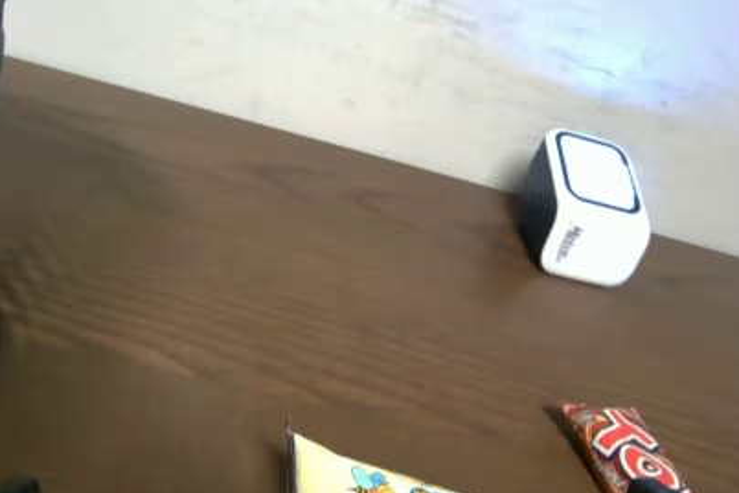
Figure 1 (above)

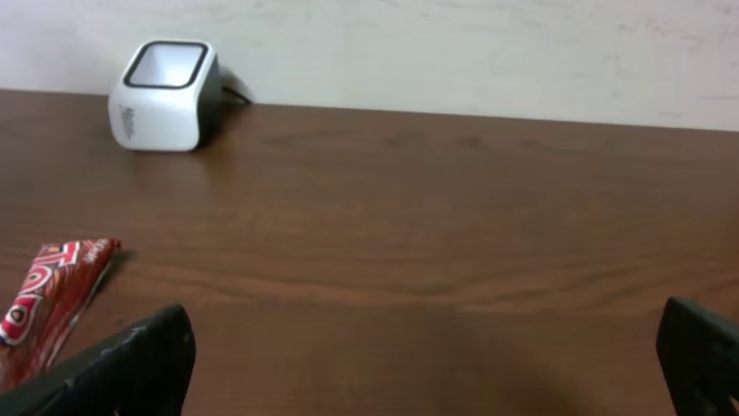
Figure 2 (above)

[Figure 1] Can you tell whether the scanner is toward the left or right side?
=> right
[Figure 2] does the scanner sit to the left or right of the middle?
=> left
